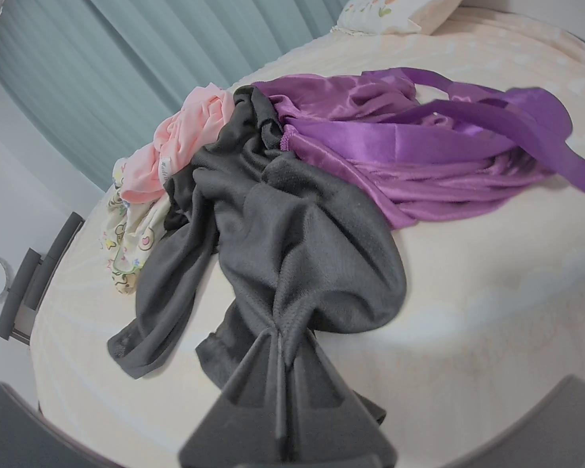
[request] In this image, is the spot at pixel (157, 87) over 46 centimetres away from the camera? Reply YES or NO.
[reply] YES.
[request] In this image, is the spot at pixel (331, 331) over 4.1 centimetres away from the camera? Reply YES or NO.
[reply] YES.
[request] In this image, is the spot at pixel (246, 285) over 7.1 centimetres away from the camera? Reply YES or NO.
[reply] YES.
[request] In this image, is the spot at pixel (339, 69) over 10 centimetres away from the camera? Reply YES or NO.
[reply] YES.
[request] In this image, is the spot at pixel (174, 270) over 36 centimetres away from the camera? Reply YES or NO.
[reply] NO.
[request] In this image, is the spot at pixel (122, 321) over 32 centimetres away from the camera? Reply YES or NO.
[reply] NO.
